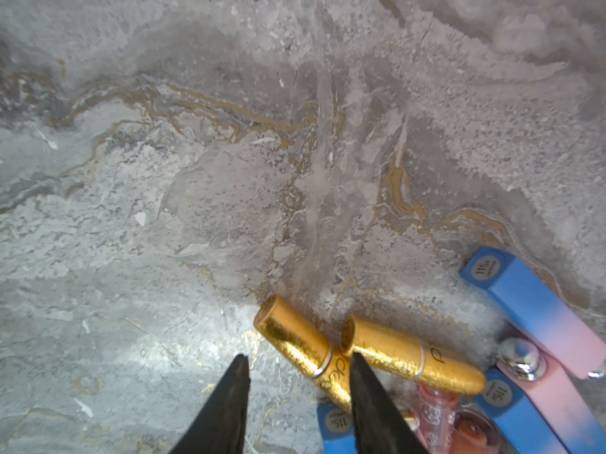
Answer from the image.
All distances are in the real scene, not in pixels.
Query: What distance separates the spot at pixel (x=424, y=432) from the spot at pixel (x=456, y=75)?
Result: 165 millimetres
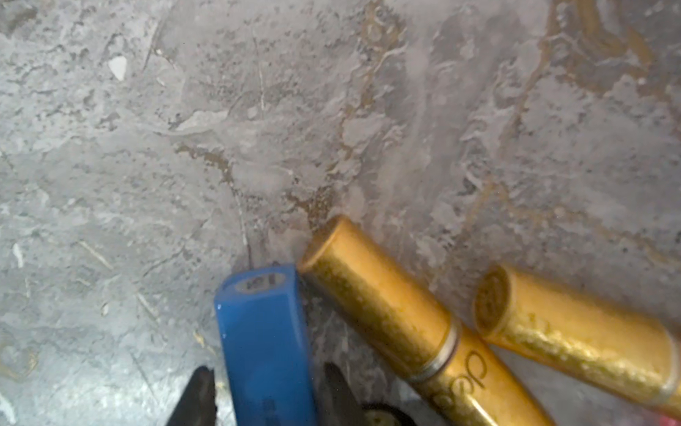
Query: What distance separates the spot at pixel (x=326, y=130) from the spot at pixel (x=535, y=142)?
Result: 53 millimetres
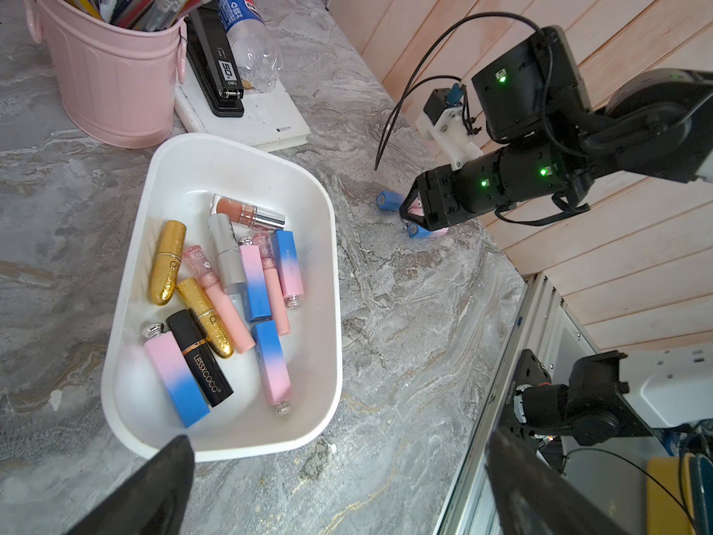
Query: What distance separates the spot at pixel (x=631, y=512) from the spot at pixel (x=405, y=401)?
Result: 501 millimetres
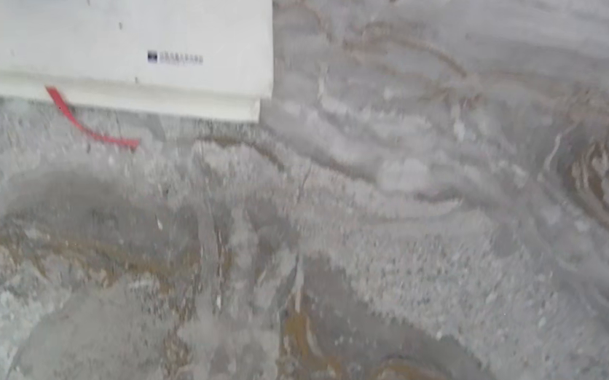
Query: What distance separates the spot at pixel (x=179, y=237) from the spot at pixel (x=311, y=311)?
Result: 61 millimetres
